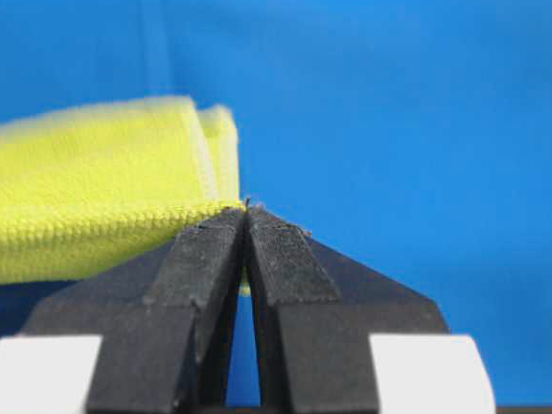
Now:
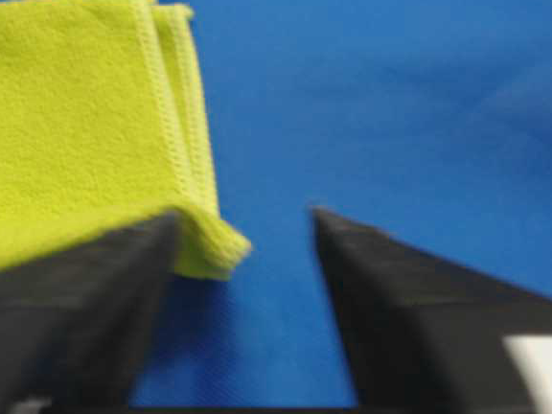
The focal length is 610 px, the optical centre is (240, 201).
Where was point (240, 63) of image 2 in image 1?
hidden
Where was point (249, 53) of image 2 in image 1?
hidden
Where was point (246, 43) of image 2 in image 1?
hidden
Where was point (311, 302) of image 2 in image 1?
out of view
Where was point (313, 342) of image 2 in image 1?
out of view
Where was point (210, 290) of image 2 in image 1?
out of view
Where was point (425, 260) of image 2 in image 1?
on the gripper
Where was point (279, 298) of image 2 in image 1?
out of view
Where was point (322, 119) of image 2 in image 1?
hidden
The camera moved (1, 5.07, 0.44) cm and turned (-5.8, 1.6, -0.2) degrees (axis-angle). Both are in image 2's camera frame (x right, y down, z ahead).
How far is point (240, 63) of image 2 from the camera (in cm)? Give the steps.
In image 1: hidden, so can't triangulate
Estimated depth ≈ 22.4 cm
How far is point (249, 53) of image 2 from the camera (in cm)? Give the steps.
In image 1: hidden, so can't triangulate
Estimated depth ≈ 22.6 cm
